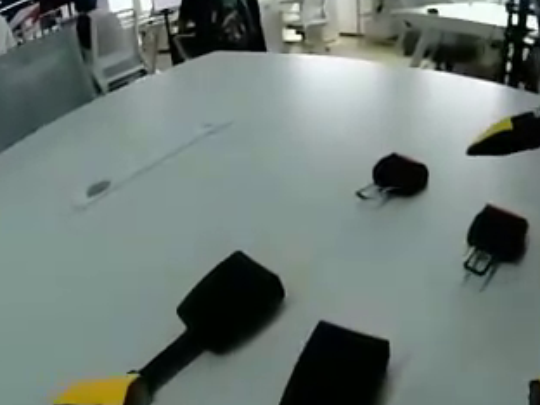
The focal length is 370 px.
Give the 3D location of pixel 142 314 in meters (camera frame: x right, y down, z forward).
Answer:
(-0.112, 0.093, 0.292)

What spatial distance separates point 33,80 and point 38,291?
2.762 ft

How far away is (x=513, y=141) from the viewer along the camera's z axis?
0.755 ft

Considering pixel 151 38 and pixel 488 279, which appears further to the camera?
pixel 151 38

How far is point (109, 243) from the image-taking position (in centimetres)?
38.2

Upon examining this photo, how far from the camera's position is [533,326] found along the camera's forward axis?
0.209m

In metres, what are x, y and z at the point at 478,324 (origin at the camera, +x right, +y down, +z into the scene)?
(0.149, 0.090, 0.225)

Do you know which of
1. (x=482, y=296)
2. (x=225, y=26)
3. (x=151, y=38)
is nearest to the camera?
(x=482, y=296)

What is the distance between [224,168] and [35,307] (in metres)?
0.287

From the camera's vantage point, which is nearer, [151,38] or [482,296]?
[482,296]

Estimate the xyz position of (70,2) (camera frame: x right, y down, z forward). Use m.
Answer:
(-1.816, -1.692, 2.499)

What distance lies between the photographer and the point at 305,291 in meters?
0.285

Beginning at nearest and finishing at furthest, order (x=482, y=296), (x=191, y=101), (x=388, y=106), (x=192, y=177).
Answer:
(x=482, y=296)
(x=192, y=177)
(x=388, y=106)
(x=191, y=101)

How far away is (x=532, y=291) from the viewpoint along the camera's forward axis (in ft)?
0.766

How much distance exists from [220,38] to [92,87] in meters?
2.120

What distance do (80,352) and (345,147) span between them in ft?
1.273

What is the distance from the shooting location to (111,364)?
25.3 centimetres

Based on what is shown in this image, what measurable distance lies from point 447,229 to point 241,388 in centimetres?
23.0

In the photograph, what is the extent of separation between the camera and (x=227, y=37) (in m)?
2.910

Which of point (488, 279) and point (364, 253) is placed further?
point (364, 253)

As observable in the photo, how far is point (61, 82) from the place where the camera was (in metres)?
0.937

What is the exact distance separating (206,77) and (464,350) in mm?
868

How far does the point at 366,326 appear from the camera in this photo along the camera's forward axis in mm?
247
